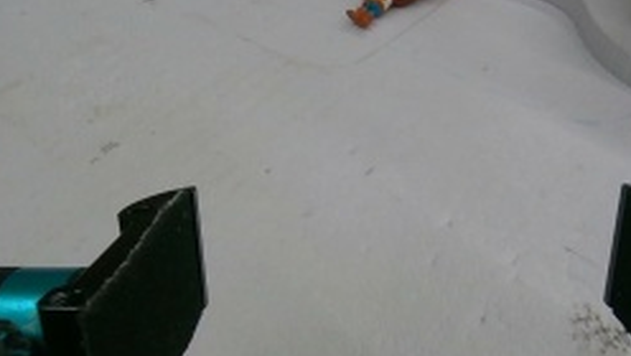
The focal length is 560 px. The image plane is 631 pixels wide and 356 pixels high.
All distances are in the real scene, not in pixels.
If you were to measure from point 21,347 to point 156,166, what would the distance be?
0.182m

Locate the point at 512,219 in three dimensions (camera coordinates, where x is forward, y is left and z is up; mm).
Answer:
(196, -71, -15)

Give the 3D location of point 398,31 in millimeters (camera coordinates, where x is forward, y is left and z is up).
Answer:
(299, -45, 79)

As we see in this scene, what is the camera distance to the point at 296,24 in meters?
0.318

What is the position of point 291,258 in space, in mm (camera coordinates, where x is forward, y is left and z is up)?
(201, 8, -29)

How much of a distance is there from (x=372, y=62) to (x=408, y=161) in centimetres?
7.6

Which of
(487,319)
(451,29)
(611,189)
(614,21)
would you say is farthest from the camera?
(451,29)

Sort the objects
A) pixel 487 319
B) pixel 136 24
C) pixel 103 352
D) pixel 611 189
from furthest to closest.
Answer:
pixel 136 24 → pixel 611 189 → pixel 487 319 → pixel 103 352

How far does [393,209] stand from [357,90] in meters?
0.080

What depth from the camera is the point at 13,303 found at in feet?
0.249

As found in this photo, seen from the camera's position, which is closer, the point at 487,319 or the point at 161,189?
the point at 487,319

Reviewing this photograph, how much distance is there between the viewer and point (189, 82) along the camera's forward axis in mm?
293

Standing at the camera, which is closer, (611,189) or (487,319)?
(487,319)

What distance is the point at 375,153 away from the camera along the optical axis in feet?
0.763

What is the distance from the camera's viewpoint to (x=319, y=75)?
280 mm

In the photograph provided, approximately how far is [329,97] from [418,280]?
0.369 feet

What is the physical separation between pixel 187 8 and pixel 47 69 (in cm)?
8.9

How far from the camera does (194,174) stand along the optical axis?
0.242 metres

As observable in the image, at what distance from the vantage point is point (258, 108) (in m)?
0.268

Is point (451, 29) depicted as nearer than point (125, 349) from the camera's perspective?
No

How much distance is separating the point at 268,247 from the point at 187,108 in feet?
0.340

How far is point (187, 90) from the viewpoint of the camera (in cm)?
28.8

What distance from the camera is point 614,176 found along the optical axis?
0.666 ft
